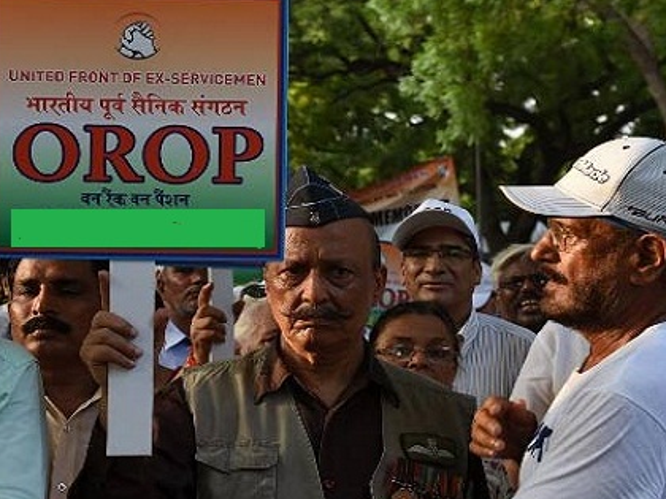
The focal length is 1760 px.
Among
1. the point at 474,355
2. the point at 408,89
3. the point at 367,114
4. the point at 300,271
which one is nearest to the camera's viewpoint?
the point at 300,271

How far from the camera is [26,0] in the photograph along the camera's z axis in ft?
13.0

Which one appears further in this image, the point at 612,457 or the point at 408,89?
the point at 408,89

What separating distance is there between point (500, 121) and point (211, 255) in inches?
1010

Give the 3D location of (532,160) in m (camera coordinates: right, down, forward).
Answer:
(3.55, -1.58, 31.44)

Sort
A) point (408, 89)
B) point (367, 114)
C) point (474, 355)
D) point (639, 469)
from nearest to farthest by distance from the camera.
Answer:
point (639, 469) < point (474, 355) < point (408, 89) < point (367, 114)

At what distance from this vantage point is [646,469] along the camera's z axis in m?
3.57

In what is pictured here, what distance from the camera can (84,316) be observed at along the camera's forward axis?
5162 mm

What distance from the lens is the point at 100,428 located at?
3941mm

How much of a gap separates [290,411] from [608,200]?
2.90ft

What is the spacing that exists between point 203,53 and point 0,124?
49 centimetres

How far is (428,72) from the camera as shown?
20.7 meters

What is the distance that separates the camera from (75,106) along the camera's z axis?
3.95 metres

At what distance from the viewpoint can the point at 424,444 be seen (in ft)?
13.6

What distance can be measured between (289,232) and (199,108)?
47 centimetres

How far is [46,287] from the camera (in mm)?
5180

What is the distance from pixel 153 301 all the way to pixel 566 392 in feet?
3.06

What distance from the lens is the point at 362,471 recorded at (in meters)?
4.08

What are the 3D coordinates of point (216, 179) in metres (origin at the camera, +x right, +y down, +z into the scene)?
(-0.27, -0.16, 4.00)

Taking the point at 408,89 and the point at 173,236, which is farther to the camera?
the point at 408,89

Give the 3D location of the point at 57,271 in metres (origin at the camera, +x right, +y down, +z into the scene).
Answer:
(-0.81, 0.07, 5.19)

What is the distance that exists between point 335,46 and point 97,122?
23.4 metres

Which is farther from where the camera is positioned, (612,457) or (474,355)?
(474,355)
